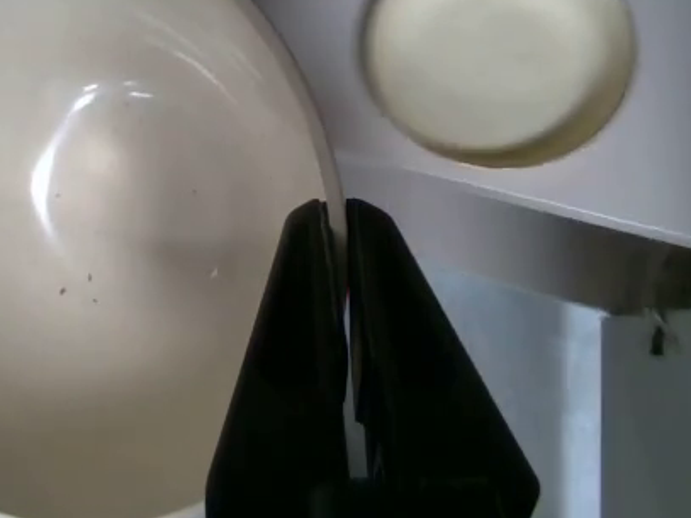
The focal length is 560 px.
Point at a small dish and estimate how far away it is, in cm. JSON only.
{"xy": [499, 43], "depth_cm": 33.8}
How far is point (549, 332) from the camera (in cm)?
65.0
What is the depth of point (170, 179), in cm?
17.9
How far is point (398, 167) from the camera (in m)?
0.333
